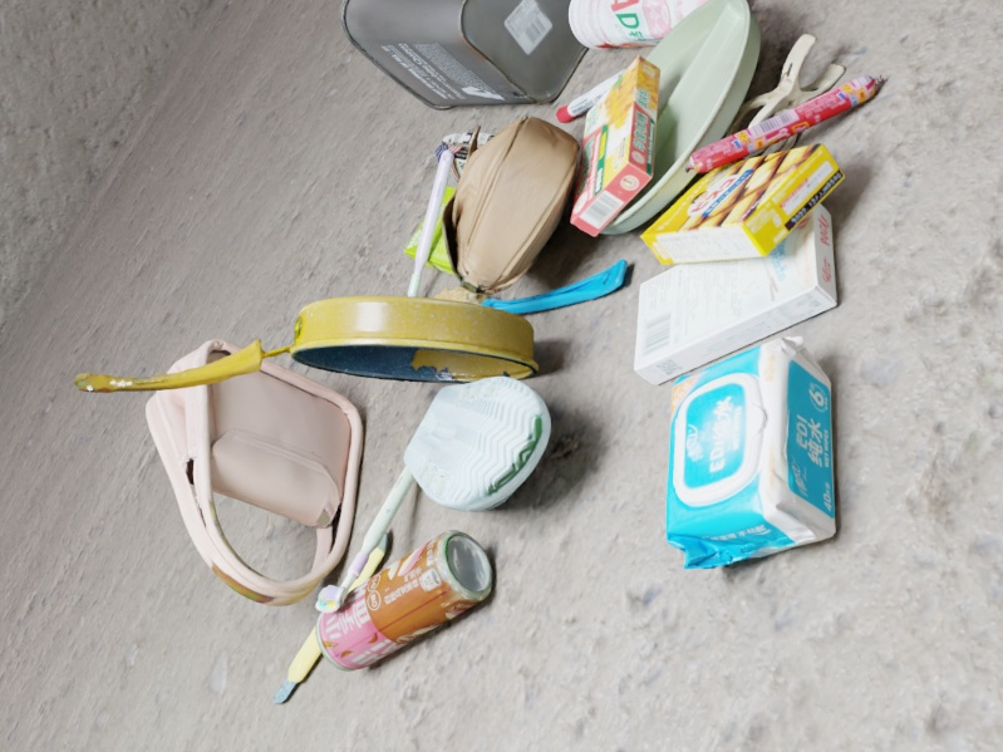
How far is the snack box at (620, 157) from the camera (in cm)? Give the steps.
Edges: (632, 62), (605, 228)
Real span ≈ 13.8 cm
Span in the image = √((632 − 605)² + (228 − 62)²) = 168 px
Focal length ≈ 1150 px
Depth = focal length × real span ÷ span in the image = 1150 × 13.8 ÷ 168 = 94.5 cm
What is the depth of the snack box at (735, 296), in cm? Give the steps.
Edges: (634, 342), (834, 255)
Real span ≈ 15.4 cm
Span in the image = √((834 − 634)² + (342 − 255)²) = 218 px
Depth = focal length × real span ÷ span in the image = 1150 × 15.4 ÷ 218 = 81.2 cm
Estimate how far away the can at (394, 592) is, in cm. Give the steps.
Edges: (322, 652), (487, 553)
Real span ≈ 14.7 cm
Span in the image = √((487 − 322)² + (652 − 553)²) = 192 px
Depth = focal length × real span ÷ span in the image = 1150 × 14.7 ÷ 192 = 88.0 cm
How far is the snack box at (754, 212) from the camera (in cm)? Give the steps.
Edges: (682, 264), (814, 144)
Real span ≈ 12.7 cm
Span in the image = √((814 − 682)² + (264 − 144)²) = 178 px
Depth = focal length × real span ÷ span in the image = 1150 × 12.7 ÷ 178 = 82.1 cm
